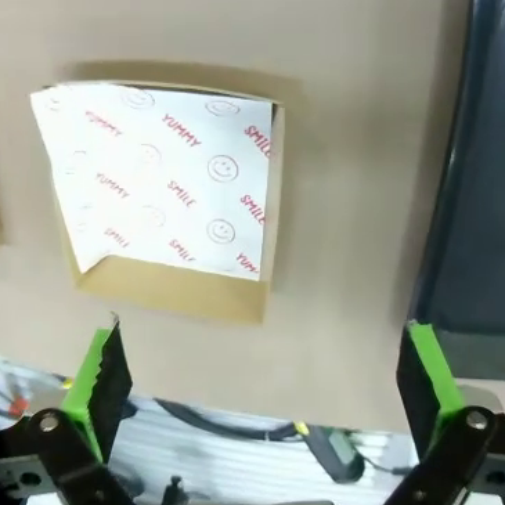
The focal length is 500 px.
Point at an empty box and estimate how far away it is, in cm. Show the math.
Position in the image: (173, 190)
Opposite edges: (55, 192), (278, 207)
Size in the image = √((278 − 55)² + (207 − 192)²) = 224 px
Real size ≈ 13.2 cm
Depth = focal length × real size / size in the image = 500 × 13.2 / 224 = 29.5 cm
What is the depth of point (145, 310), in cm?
35.3
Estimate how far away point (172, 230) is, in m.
0.312
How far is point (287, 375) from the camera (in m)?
0.360
